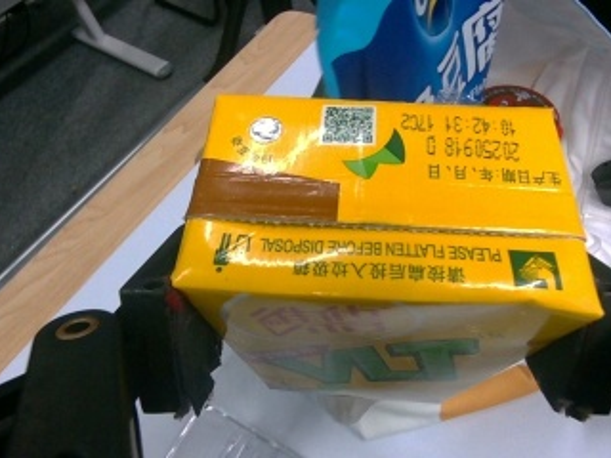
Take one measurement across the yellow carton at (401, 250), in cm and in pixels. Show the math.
True size ≈ 6.7 cm
Opposite edges: (183, 241), (586, 259)
Size in the image = sqrt((586 - 183)^2 + (259 - 241)^2) = 403 px
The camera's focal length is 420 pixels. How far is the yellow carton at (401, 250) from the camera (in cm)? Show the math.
Distance from the camera = focal length * true size / size in the image = 420 * 6.7 / 403 = 7.0 cm
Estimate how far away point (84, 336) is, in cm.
6.6
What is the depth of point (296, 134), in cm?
8.0
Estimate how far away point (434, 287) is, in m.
0.066
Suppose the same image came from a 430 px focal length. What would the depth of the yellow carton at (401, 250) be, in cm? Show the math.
Distance from the camera = focal length * true size / size in the image = 430 * 6.7 / 403 = 7.1 cm
